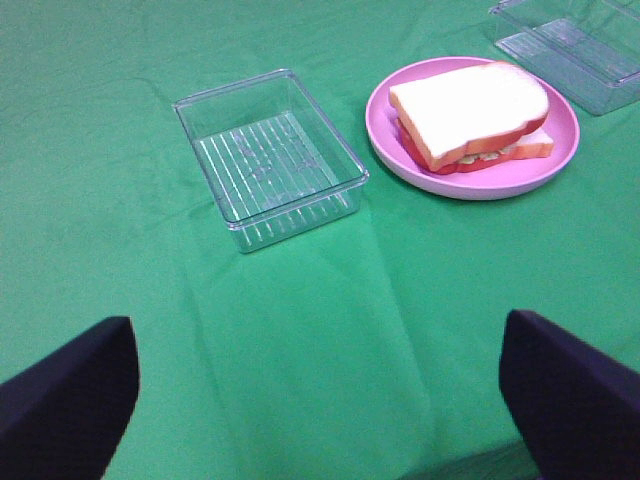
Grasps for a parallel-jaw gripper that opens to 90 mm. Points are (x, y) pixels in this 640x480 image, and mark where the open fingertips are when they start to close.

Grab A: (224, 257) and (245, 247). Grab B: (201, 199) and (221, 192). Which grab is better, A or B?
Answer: B

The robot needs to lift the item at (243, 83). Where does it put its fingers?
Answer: [[307, 154], [350, 138]]

